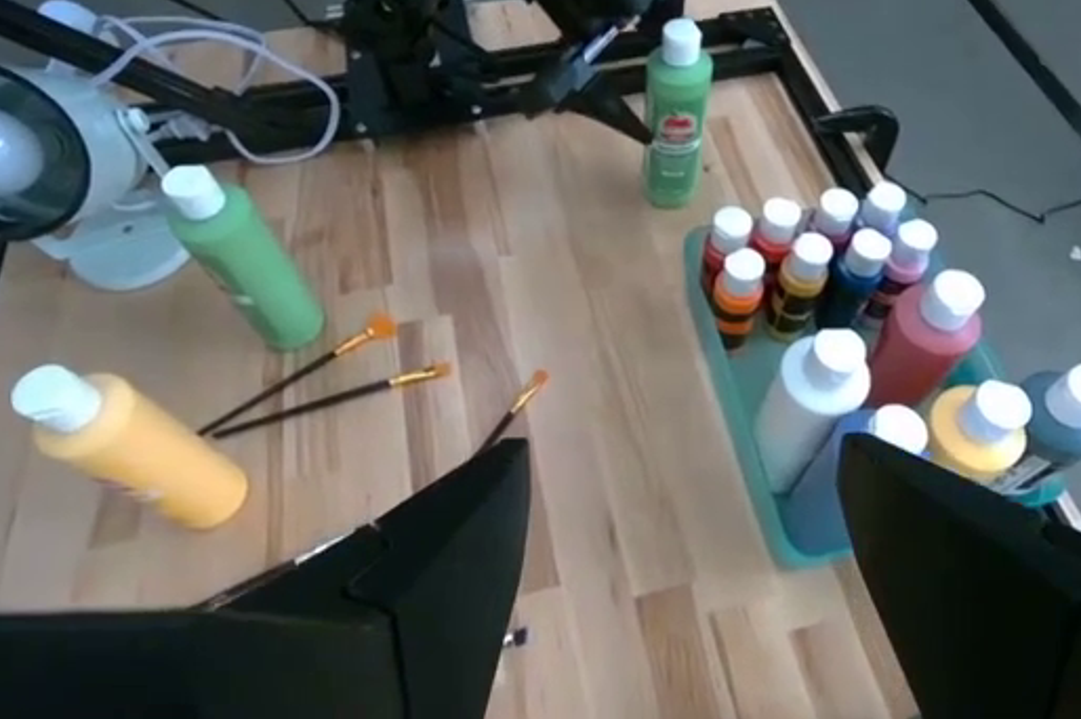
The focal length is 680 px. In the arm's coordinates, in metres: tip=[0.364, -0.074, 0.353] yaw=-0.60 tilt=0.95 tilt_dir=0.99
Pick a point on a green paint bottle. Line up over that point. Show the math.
Green paint bottle: at (682, 62)
Going straight down, the gripper lands at: (661, 706)
Offset right in the image ≈ 0.021 m
Offset up in the image ≈ 0.398 m
Image right, in the arm's axes = (cos(yaw), sin(yaw)) = (cos(-0.60), sin(-0.60)) = (0.825, -0.565)
Image up, in the arm's axes = (-sin(yaw), cos(yaw)) = (0.565, 0.825)
Move = offset right × image right + offset up × image up = 0.021 × (0.825, -0.565) + 0.398 × (0.565, 0.825) = (0.242, 0.316) m
Target = tip + move = (0.364, -0.074) + (0.242, 0.316) = (0.606, 0.242) m
Length of the move = √(0.242² + 0.316²) = 0.398 m
Lined up before moving (within 0.02 m)? 0.398 ≥ 0.02, so no
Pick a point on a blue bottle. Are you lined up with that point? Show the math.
Blue bottle: at (812, 507)
Going straight down, the gripper lands at: (661, 706)
Offset right in the image ≈ 0.088 m
Offset up in the image ≈ 0.094 m
Image right, in the arm's axes = (cos(yaw), sin(yaw)) = (cos(-0.60), sin(-0.60)) = (0.825, -0.565)
Image up, in the arm's axes = (-sin(yaw), cos(yaw)) = (0.565, 0.825)
Move = offset right × image right + offset up × image up = 0.088 × (0.825, -0.565) + 0.094 × (0.565, 0.825) = (0.126, 0.028) m
Target = tip + move = (0.364, -0.074) + (0.126, 0.028) = (0.490, -0.046) m
Length of the move = √(0.126² + 0.028²) = 0.129 m
Lined up (within 0.02 m)? 0.129 ≥ 0.02, so no
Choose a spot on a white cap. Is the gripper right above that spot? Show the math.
White cap: at (55, 398)
Going straight down, the gripper lands at: (661, 706)
Offset right in the image ≈ -0.298 m
Offset up in the image ≈ 0.115 m
Image right, in the arm's axes = (cos(yaw), sin(yaw)) = (cos(-0.60), sin(-0.60)) = (0.825, -0.565)
Image up, in the arm's axes = (-sin(yaw), cos(yaw)) = (0.565, 0.825)
Move = offset right × image right + offset up × image up = -0.298 × (0.825, -0.565) + 0.115 × (0.565, 0.825) = (-0.181, 0.263) m
Target = tip + move = (0.364, -0.074) + (-0.181, 0.263) = (0.183, 0.189) m
Length of the move = √((-0.181)² + 0.263²) = 0.319 m
Lined up (within 0.02 m)? 0.319 ≥ 0.02, so no
